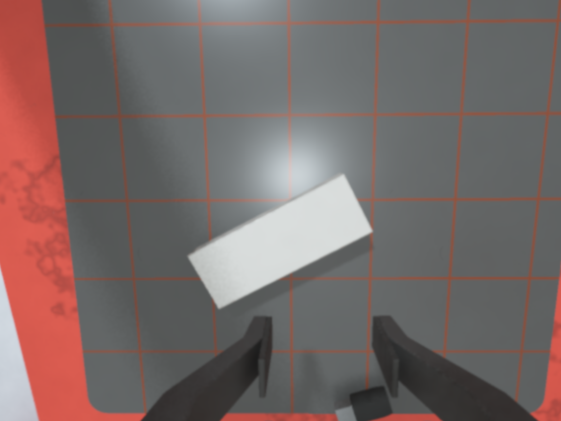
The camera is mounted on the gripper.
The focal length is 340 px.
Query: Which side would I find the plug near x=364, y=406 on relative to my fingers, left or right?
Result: Right.
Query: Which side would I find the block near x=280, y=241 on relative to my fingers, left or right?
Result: Left.
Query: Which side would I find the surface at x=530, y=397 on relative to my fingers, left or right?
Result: Right.
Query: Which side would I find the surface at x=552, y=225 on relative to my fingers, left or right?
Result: Right.
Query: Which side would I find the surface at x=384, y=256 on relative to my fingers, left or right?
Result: Right.
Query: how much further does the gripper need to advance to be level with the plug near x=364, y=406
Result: Around 7.6cm.
